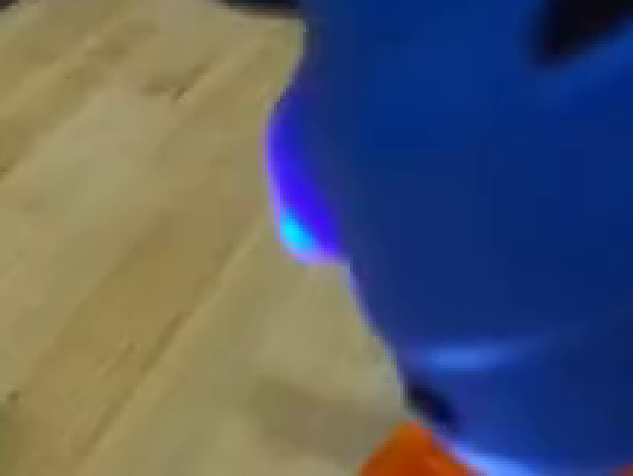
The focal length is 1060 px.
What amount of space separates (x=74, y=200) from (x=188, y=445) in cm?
19.2

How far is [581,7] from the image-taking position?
71 mm

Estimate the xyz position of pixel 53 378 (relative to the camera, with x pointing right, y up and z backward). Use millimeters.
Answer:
(-108, -57, -428)

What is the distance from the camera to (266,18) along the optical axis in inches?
31.61

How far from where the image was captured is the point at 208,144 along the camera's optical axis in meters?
0.62

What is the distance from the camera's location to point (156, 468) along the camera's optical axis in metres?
0.39

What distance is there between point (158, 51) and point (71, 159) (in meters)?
0.17

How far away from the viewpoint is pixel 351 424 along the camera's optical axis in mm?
426

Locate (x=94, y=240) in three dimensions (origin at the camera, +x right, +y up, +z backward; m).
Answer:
(-0.109, -0.002, -0.519)

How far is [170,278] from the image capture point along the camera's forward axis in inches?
19.66

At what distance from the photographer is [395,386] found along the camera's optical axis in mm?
452

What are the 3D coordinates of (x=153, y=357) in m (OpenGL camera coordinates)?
(-0.070, -0.051, -0.448)

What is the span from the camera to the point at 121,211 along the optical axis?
54.7 cm

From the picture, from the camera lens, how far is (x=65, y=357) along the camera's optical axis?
17.34 inches
